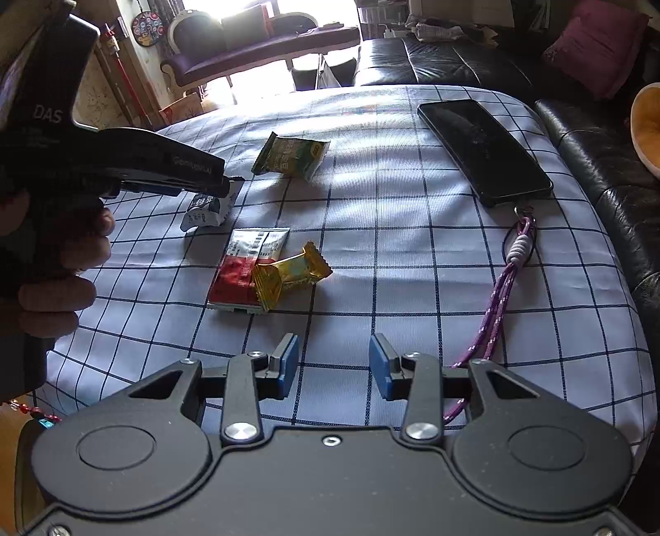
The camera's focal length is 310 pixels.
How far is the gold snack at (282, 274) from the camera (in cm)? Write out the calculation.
Actual span ≈ 5.0 cm
Opposite edges: (256, 290), (320, 253)
Span in pixels = sqrt((320 - 256)^2 + (290 - 253)^2) = 74 px
Depth = focal length * actual span / span in pixels = 310 * 5.0 / 74 = 20.9 cm
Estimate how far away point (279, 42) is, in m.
1.92
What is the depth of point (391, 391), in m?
0.09
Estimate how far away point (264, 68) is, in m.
2.40
